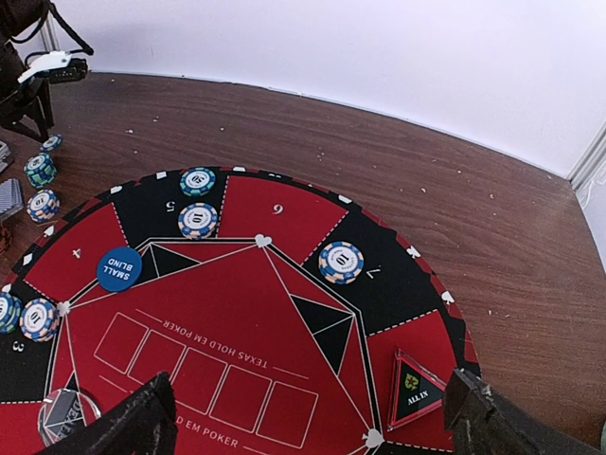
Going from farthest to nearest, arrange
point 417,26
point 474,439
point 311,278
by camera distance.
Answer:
point 417,26 > point 311,278 > point 474,439

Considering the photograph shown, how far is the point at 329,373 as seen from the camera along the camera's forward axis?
0.770 feet

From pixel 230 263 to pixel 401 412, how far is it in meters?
0.197

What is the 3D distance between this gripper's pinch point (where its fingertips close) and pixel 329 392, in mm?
154

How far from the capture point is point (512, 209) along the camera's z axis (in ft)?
1.282

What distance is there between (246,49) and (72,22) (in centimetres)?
43.4

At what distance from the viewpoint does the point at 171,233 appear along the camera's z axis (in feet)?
0.988

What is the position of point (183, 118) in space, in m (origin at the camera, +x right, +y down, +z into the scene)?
(-0.183, -0.157, 0.431)

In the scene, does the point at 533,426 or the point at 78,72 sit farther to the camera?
the point at 78,72

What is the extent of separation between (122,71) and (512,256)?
0.778 metres

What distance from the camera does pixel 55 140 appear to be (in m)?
0.375

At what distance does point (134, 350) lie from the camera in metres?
0.224

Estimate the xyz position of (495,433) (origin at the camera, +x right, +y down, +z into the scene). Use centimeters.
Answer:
(4.9, 5.4, 6.1)

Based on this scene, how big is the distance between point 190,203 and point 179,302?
116 mm

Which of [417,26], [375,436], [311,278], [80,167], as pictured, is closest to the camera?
[375,436]

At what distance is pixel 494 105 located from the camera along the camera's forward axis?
1.499 feet

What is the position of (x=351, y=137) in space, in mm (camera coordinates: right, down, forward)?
(62, -122, 438)

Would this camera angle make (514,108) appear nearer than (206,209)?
No

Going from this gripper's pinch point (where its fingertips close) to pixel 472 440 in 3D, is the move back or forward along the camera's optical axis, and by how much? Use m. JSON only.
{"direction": "back", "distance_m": 0.018}

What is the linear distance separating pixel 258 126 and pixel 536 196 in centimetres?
44.2

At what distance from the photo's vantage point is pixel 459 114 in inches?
19.28

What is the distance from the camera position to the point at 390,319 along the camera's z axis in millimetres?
270

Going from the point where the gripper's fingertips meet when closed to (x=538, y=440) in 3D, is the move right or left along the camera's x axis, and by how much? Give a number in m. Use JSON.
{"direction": "right", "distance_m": 0.050}

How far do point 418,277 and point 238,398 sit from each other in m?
0.199

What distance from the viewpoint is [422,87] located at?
474mm

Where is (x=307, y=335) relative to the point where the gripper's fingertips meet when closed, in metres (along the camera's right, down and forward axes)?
(-0.002, 0.036, 0.162)
